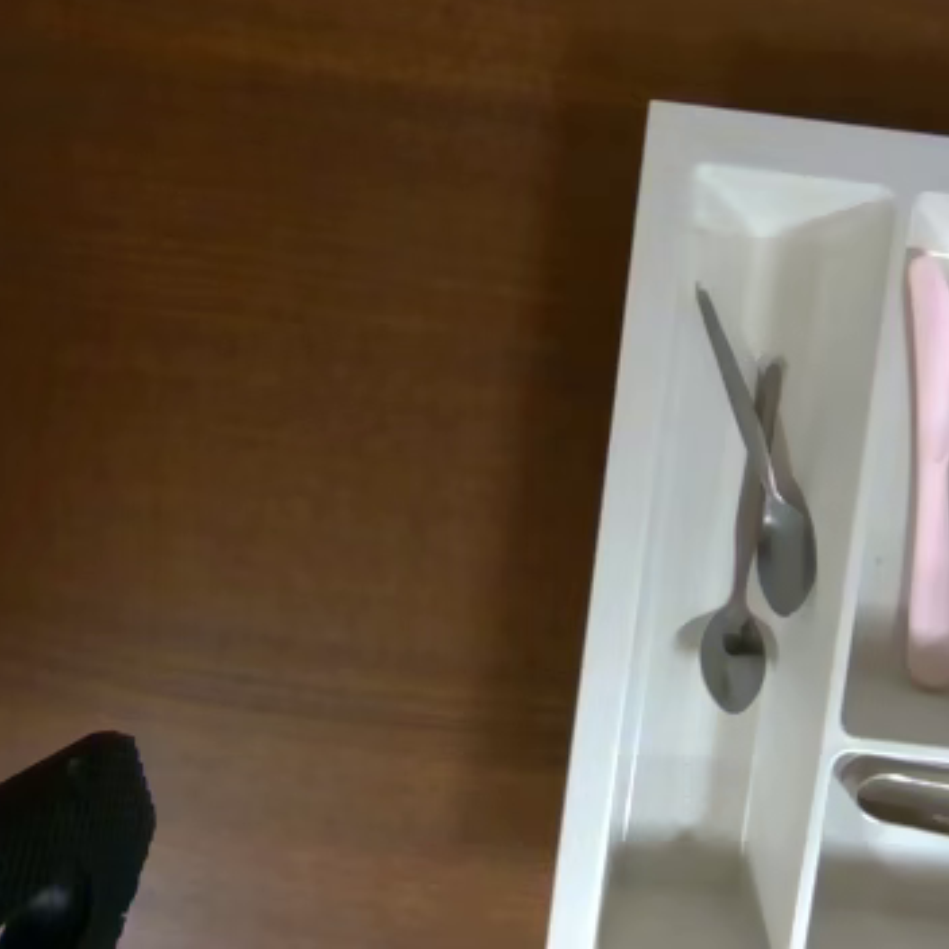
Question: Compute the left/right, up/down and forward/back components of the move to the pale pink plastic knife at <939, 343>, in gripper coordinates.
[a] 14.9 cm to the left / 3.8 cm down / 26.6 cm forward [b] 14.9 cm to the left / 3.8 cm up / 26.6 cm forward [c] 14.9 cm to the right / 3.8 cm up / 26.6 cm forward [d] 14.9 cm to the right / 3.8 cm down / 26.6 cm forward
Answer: [d] 14.9 cm to the right / 3.8 cm down / 26.6 cm forward

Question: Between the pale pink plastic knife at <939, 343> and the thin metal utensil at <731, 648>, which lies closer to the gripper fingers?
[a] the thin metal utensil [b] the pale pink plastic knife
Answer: [a] the thin metal utensil

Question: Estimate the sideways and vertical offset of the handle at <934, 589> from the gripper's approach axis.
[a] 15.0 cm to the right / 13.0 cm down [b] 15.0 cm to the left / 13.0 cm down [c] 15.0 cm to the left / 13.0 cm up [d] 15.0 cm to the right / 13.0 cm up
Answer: [a] 15.0 cm to the right / 13.0 cm down

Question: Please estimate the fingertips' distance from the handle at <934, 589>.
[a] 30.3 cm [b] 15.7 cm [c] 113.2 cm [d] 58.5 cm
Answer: [a] 30.3 cm

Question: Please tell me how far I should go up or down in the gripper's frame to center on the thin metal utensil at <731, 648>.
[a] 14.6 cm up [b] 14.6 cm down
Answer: [b] 14.6 cm down

